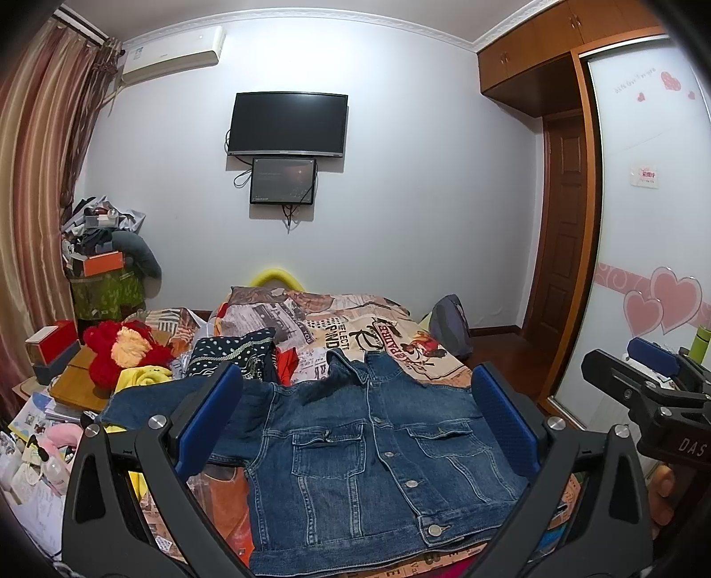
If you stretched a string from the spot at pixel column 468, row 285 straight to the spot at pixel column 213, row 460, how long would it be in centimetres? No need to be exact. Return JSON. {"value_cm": 207}
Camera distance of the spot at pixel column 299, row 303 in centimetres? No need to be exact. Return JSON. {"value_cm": 103}
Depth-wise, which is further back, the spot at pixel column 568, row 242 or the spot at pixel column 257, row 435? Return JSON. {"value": "spot at pixel column 568, row 242"}
